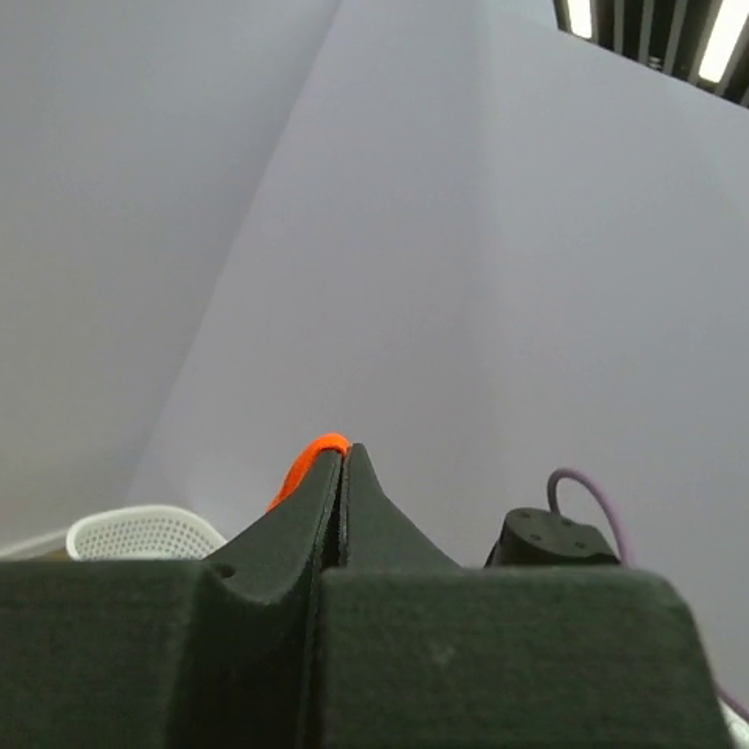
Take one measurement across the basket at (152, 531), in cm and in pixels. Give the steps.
Real size ≈ 22.8 cm
Opposite edges: (67, 533), (215, 531)
Apparent size = √((215 − 67)² + (533 − 531)²) = 148 px
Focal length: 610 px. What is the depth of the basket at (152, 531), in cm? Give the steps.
Distance from the camera = focal length × real size ÷ apparent size = 610 × 22.8 ÷ 148 = 94.0 cm
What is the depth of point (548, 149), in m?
0.736
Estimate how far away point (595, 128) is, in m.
0.714
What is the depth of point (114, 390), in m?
0.882
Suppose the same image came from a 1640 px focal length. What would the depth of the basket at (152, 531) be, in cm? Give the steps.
Distance from the camera = focal length × real size ÷ apparent size = 1640 × 22.8 ÷ 148 = 252.6 cm
